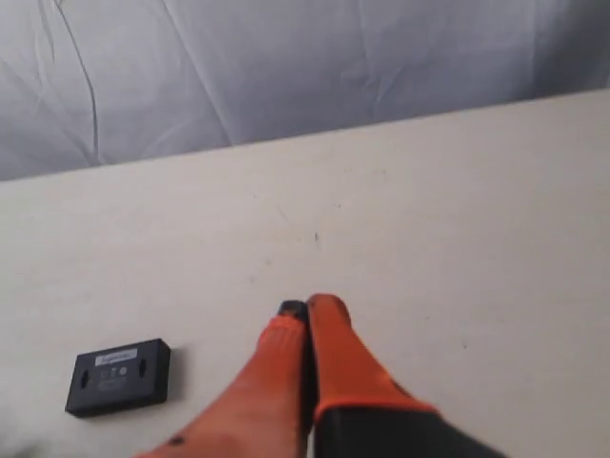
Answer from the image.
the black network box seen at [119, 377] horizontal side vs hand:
Left.
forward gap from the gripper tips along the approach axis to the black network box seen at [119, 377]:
24.5cm.
